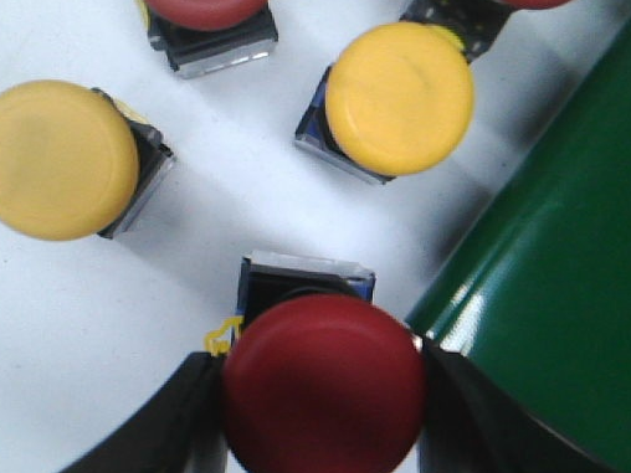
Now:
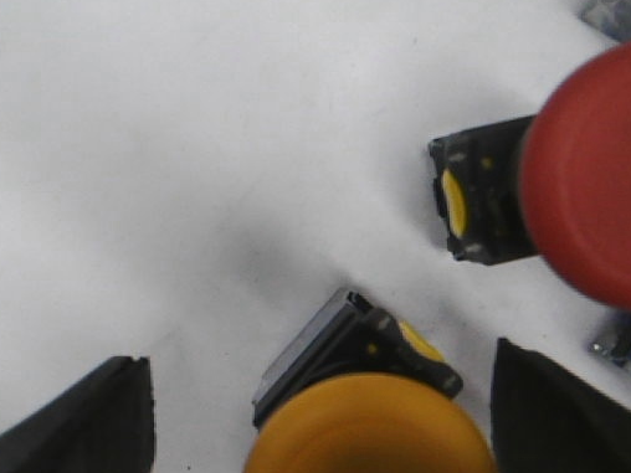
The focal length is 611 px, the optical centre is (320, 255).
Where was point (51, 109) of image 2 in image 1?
out of view
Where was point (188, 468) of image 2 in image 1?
[4, 260]
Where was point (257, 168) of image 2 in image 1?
[29, 24]
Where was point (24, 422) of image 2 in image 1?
on the gripper
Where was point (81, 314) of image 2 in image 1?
out of view
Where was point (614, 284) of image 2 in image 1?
[177, 7]
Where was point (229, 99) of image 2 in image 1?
out of view
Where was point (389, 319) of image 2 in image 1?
[106, 96]
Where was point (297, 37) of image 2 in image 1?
out of view
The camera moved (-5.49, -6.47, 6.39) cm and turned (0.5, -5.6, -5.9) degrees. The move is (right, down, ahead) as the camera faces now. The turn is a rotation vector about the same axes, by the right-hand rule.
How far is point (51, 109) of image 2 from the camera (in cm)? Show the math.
Match in image 1: out of view, so can't triangulate
Depth by eye: about 15.8 cm
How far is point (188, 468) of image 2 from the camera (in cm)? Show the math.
Match in image 1: (4, 260)
Lens distortion: small
Corrected for the turn = (4, 260) rotated by (-0.5, 5.6, 5.9) degrees = (77, 237)
Disparity in y = 237 - 468 = -231 px
Pixels from centre = 237 - 255 = -18 px
Depth = (focal length * move down - pixels from centre * move ahead) / disparity = (611 * (-6.47) - (-18) * 6.39) / (-231) = (-3953.17 - (-115.02)) / (-231) = -3838.15 / (-231) = 16.6 cm
